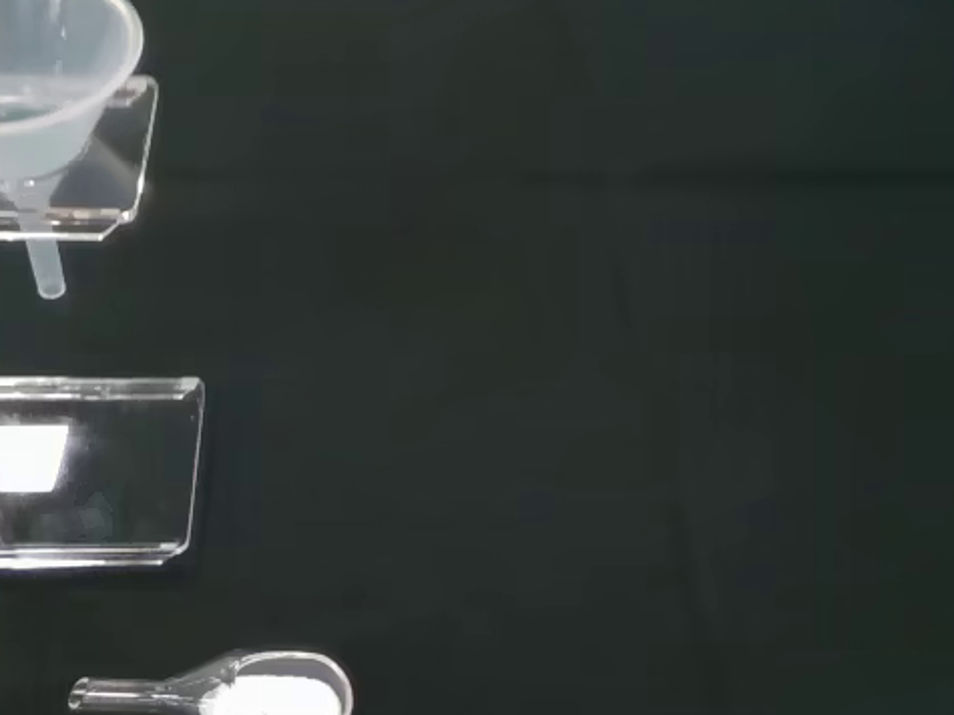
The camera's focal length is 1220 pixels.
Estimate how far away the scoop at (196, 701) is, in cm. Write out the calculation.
Real span ≈ 10.9 cm
Edges: (69, 701), (354, 701)
Apparent span = 354 − 69 = 285 px
Depth = focal length × real span ÷ apparent span = 1220 × 10.9 ÷ 285 = 46.7 cm
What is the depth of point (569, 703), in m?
0.481
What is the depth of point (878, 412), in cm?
58.7
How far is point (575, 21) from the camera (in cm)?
80.8
